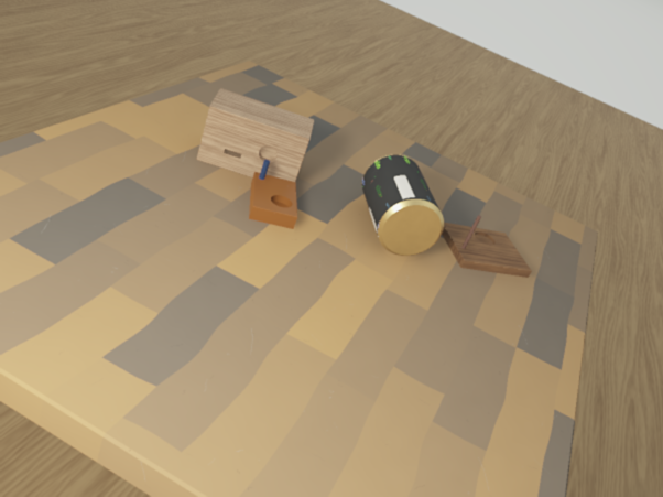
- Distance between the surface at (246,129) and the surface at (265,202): 9.5 centimeters
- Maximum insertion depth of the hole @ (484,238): 0.4 centimeters
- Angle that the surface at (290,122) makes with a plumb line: 90 degrees
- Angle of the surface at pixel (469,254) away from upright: 89 degrees
